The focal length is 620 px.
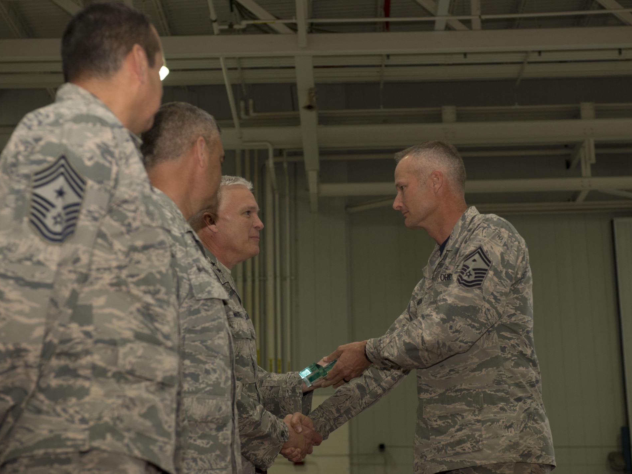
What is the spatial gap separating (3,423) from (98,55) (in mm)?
795

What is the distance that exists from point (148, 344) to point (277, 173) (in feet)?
20.6

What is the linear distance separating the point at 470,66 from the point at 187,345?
17.4 ft

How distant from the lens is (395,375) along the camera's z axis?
3.30 m

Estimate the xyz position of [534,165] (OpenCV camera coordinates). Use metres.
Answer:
(2.61, -0.86, 7.48)

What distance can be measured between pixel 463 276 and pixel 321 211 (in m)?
4.93

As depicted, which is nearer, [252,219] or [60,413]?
[60,413]

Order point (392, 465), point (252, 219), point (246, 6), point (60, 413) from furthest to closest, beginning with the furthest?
point (392, 465), point (246, 6), point (252, 219), point (60, 413)

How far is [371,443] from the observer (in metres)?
7.03

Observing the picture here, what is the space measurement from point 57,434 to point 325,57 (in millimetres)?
4926

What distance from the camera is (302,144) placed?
6.68 meters

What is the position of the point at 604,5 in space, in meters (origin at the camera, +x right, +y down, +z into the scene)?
(2.42, -1.94, 5.24)

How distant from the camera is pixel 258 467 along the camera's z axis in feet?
8.33

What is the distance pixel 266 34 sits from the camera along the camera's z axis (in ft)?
17.5

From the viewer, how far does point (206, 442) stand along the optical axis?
5.20ft

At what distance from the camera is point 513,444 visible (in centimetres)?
233

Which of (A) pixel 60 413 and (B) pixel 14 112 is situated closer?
(A) pixel 60 413

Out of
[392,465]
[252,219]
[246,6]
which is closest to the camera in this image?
[252,219]

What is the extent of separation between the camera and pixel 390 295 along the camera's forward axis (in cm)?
734

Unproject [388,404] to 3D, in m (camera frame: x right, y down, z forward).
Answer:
(0.82, 1.91, 7.10)

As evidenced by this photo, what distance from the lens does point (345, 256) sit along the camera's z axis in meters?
7.26

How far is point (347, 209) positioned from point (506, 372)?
4.99m
